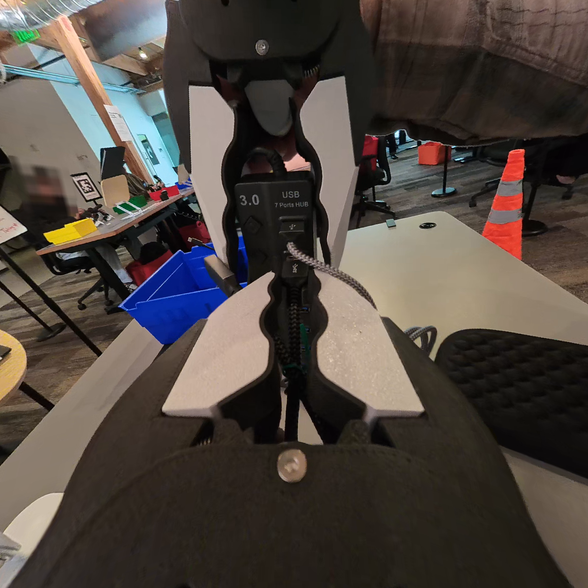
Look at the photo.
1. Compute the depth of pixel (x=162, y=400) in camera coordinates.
0.065 meters.
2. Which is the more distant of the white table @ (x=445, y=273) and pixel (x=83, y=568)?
The white table @ (x=445, y=273).
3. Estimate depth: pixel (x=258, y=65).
0.119 meters.
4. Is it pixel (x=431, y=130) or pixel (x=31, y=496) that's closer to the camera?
Pixel (x=431, y=130).
